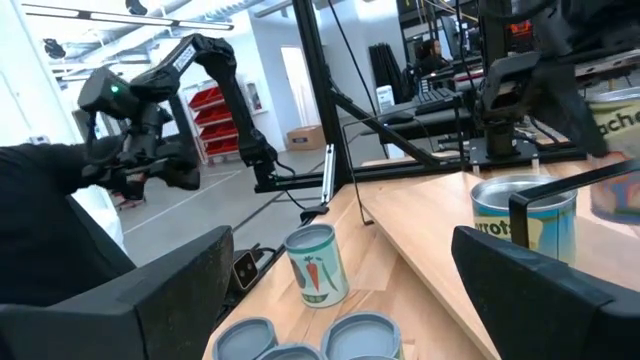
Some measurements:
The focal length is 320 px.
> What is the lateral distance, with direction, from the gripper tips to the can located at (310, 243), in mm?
Left: 21 millimeters.
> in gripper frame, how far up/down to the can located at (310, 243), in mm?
Down: 153 millimeters.
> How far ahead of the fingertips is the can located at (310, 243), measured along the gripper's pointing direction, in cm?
24.8 centimeters.
